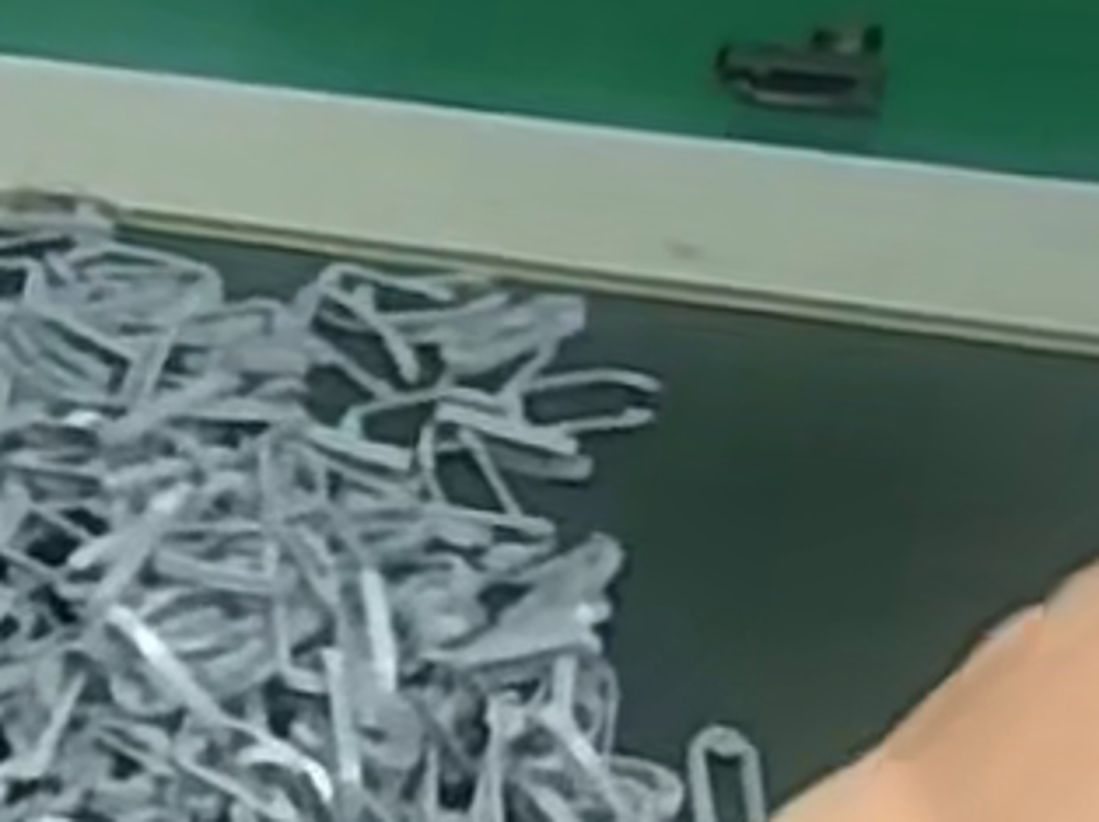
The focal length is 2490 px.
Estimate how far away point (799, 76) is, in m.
0.541
